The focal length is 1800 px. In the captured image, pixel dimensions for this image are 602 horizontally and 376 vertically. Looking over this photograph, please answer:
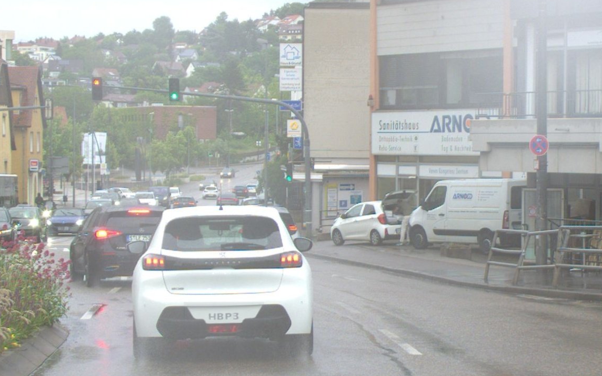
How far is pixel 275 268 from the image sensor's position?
16.0 m

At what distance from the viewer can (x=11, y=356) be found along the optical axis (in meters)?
13.7

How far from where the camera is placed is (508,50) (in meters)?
59.1

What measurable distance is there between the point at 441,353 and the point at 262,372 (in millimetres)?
2830

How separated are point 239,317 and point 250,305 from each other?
0.15 metres

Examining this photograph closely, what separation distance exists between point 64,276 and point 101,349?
1.03 meters

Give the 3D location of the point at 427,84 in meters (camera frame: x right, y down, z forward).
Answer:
(4.58, -3.71, 65.30)

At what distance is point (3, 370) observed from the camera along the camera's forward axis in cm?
1385

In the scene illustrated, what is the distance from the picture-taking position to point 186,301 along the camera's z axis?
629 inches

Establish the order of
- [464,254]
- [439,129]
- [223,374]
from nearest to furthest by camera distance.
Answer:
[223,374] < [464,254] < [439,129]

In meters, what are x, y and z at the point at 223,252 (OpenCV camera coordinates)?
(-0.68, 0.57, 15.97)

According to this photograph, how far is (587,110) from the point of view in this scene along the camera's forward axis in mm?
45032

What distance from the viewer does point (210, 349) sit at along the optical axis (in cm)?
1588

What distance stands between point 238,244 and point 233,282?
35 centimetres

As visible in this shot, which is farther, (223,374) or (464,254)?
(464,254)

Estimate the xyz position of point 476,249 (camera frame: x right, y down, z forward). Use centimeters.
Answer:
(496, 173, 5088)

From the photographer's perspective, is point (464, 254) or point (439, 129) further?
point (439, 129)

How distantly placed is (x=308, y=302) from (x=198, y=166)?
1.54 metres

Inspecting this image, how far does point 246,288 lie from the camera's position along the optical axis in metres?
15.9

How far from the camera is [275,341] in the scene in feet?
52.3

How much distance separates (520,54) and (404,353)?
40936 millimetres

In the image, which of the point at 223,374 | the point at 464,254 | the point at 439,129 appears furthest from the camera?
the point at 439,129
